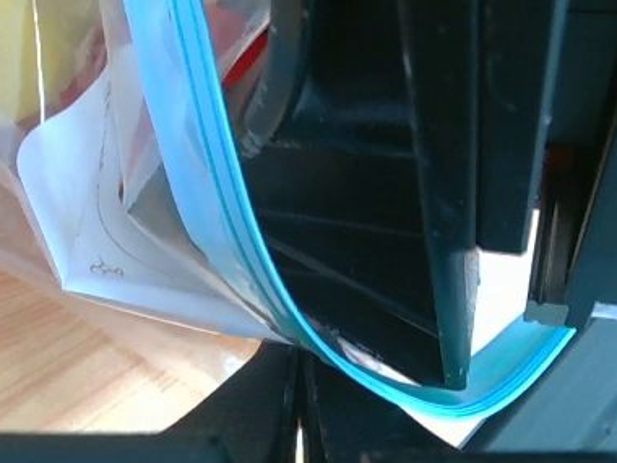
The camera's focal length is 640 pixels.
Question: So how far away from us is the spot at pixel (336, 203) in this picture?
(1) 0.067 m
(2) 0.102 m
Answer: (2) 0.102 m

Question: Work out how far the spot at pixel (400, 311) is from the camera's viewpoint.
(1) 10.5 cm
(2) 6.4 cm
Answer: (1) 10.5 cm

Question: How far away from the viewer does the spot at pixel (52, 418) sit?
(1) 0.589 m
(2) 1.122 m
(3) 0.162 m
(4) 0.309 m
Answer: (3) 0.162 m

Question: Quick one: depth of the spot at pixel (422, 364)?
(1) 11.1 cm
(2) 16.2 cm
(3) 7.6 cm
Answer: (1) 11.1 cm

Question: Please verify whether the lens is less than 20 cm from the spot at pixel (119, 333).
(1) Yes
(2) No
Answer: (1) Yes

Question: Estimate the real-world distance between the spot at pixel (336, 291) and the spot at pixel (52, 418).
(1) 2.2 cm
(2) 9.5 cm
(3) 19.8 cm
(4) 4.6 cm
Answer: (2) 9.5 cm

